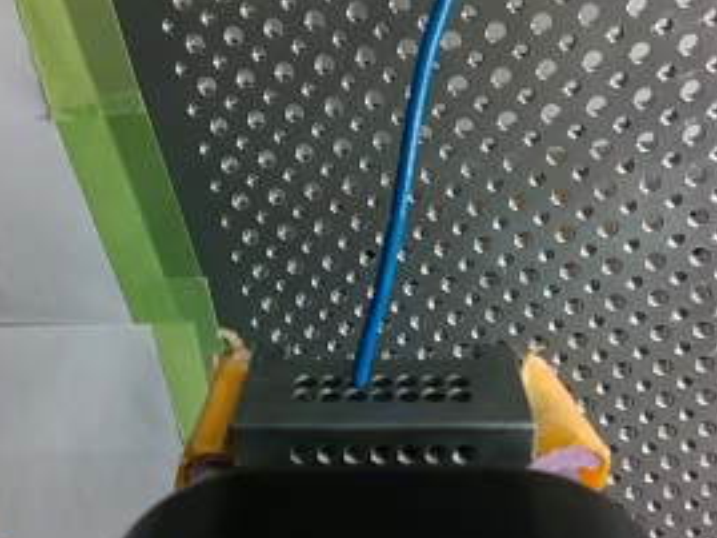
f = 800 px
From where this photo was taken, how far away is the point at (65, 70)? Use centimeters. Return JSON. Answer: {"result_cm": 40.1}
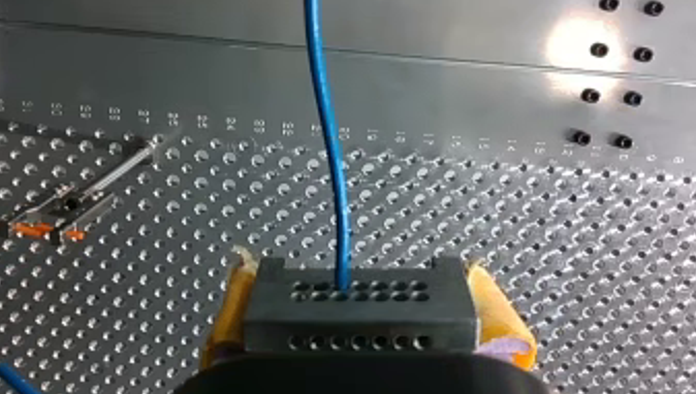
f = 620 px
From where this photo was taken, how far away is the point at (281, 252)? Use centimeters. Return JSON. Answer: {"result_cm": 46.6}
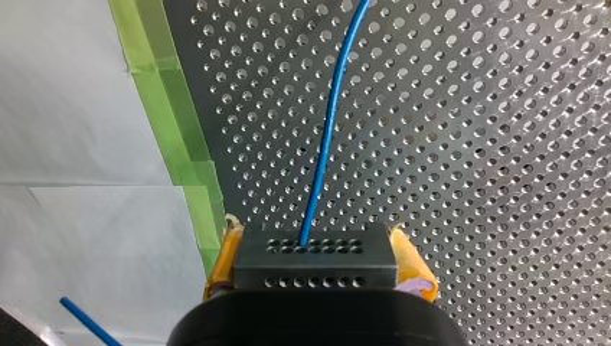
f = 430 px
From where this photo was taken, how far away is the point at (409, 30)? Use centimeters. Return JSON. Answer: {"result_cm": 35.1}
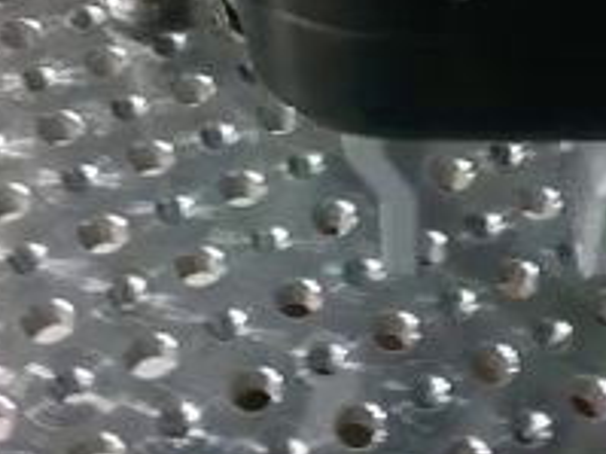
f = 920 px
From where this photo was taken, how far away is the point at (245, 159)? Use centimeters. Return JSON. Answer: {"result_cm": 20.0}
